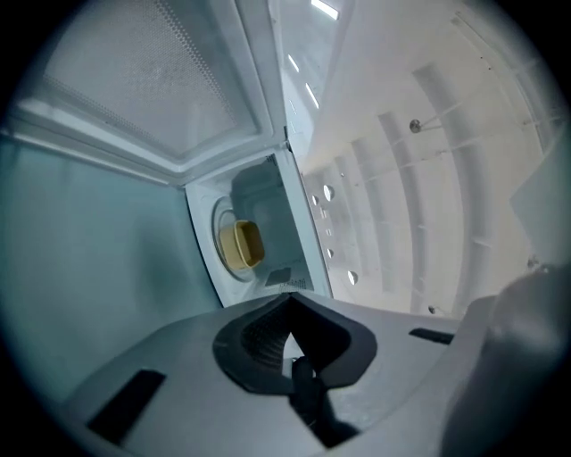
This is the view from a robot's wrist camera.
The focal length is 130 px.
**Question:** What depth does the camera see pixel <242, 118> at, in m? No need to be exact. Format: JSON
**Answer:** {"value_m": 0.15}

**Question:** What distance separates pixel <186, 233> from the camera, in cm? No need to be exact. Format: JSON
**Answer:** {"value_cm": 24}

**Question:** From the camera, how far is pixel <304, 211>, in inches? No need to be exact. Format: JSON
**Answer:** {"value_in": 9}

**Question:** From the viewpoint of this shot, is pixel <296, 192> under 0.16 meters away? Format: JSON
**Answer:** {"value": false}

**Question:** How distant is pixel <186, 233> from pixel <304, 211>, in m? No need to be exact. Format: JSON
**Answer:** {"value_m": 0.25}

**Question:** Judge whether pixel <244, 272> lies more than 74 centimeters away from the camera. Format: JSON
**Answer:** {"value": false}

